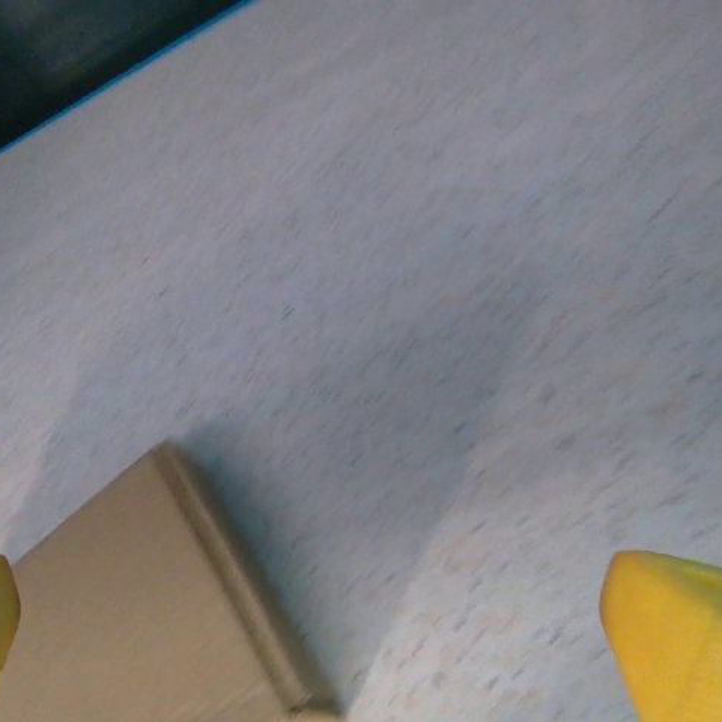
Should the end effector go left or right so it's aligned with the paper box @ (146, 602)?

Left

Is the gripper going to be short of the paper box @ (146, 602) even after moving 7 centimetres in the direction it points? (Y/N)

Y

